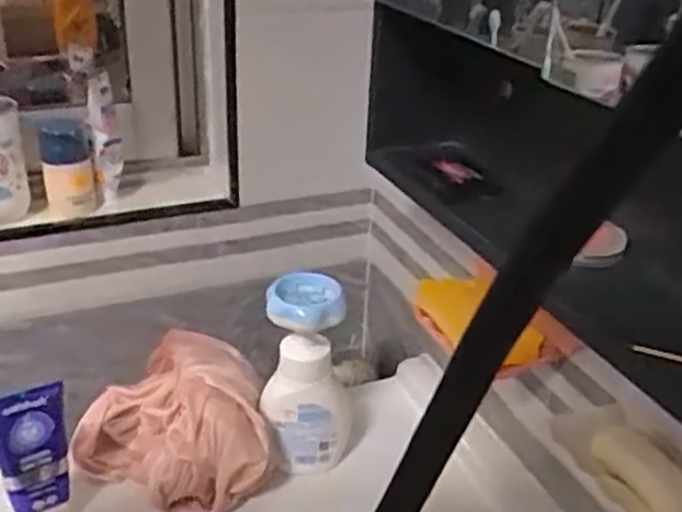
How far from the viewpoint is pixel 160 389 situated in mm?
723

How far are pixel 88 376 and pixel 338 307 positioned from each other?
0.365 meters

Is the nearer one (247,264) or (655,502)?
(655,502)

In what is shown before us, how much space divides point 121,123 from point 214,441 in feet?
1.350

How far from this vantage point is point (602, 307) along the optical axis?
1.732 ft

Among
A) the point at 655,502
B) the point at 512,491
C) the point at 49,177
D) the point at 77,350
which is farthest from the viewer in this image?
the point at 77,350

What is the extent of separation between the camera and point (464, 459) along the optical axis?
2.525ft

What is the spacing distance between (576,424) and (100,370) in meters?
0.551

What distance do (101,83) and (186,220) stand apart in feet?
0.558

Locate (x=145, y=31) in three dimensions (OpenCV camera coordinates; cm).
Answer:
(-22.2, -25.4, 89.3)

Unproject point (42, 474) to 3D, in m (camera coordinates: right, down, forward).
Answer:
(-0.242, 0.177, 0.632)

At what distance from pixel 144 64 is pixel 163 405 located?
0.436 m

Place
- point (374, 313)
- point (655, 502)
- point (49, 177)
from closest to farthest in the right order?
1. point (655, 502)
2. point (49, 177)
3. point (374, 313)

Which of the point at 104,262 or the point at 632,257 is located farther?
the point at 104,262

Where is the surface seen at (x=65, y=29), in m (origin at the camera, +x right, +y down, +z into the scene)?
(-0.718, -0.590, 2.050)

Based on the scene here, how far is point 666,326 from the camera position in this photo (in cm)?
50.4

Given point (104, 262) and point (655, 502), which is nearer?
point (655, 502)

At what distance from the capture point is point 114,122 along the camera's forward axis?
857mm

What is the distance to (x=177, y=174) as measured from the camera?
3.051 ft

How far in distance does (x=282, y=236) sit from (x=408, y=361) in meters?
0.206

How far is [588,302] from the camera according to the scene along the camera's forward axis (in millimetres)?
529

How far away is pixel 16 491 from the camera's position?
2.058 feet

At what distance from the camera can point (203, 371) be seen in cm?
71.0
